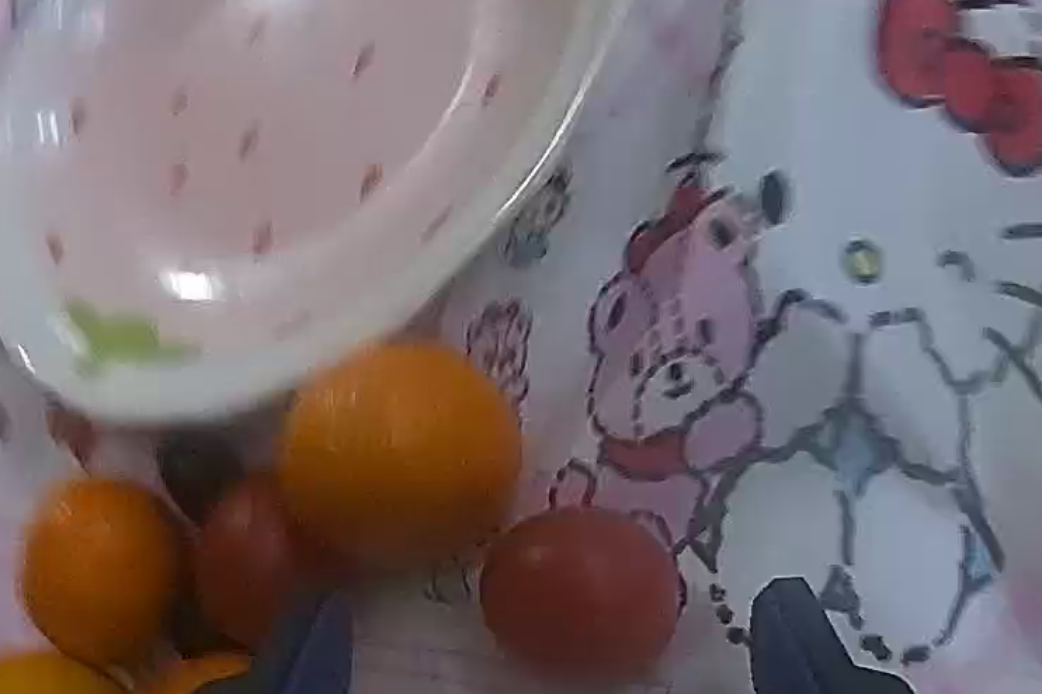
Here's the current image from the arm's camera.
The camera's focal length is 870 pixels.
Question: From the dark red round fruit at (x=582, y=596) to the orange at (x=402, y=450): what is the 3D move in camera-relative left/right, up/down and forward/back?
Answer: left by 0.029 meters, up by 0.023 meters and forward by 0.005 meters

Question: is a 0.08 meters opening between the fingers wide enough for the dark red round fruit at (x=582, y=596)? Return a boolean.
Answer: true

Question: Does the orange at (x=402, y=450) measure under 0.028 meters across? Return a boolean.
Answer: false

